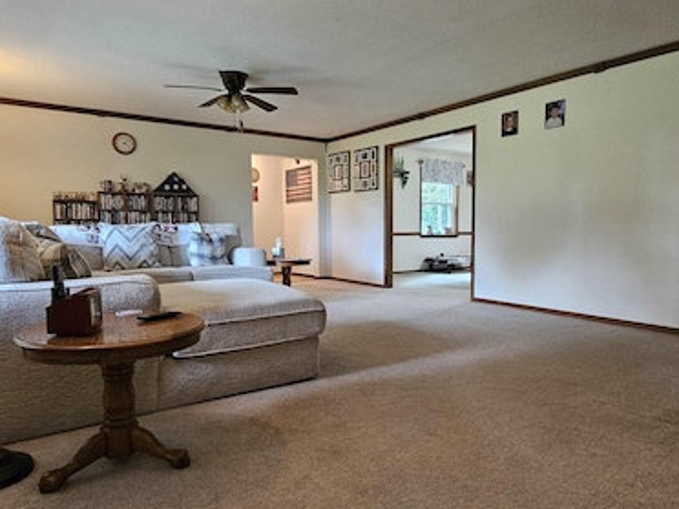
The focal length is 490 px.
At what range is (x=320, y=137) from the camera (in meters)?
7.68

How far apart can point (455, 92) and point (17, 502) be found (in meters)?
5.03

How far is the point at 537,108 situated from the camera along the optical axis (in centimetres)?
487

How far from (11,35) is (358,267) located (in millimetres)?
4951

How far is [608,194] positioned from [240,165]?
183 inches

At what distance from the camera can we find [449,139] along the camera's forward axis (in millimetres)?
7925

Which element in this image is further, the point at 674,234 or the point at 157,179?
the point at 157,179

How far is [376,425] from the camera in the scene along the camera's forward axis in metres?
2.11

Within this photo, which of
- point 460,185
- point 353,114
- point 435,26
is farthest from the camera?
point 460,185

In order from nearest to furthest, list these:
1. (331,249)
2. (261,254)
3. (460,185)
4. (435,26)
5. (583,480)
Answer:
(583,480), (435,26), (261,254), (331,249), (460,185)

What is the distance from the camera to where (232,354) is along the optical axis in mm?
2459

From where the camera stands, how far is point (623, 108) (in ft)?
13.7

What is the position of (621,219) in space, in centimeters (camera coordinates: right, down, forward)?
(242, -29, 422)

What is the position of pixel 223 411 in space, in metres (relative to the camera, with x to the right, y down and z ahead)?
(-0.55, 0.75, 2.27)

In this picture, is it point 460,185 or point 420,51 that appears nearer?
point 420,51

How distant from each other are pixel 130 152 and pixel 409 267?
16.6 ft

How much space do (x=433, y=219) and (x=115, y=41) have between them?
21.7ft

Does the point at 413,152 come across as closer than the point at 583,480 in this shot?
No

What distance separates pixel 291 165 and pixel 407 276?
9.42ft

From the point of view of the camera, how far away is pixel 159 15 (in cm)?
331

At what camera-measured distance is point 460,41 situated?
380cm

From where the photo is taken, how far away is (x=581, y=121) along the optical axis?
4498mm

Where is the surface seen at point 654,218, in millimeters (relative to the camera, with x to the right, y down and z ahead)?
(2554, -286, 3998)
